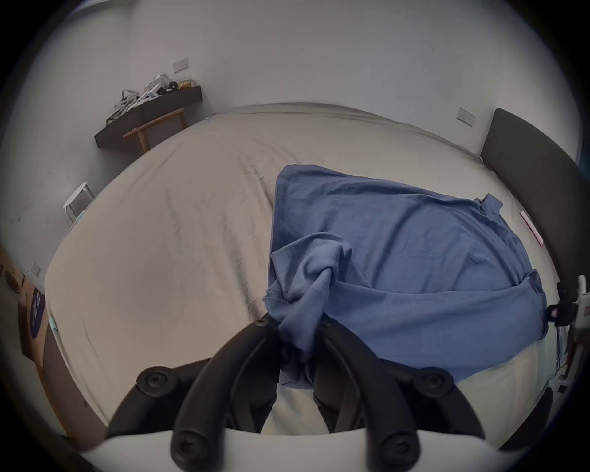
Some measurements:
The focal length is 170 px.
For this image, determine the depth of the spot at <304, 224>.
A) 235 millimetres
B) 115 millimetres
A) 235 millimetres
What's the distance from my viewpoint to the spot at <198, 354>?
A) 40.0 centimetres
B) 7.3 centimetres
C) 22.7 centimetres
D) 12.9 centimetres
D) 12.9 centimetres
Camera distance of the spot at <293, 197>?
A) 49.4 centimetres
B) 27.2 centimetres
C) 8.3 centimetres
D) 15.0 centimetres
B) 27.2 centimetres
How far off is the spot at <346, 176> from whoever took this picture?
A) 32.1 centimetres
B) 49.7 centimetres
A) 32.1 centimetres
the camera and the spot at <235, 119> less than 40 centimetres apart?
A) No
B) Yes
A) No
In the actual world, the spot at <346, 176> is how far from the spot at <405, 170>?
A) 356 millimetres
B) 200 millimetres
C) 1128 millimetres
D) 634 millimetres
B) 200 millimetres
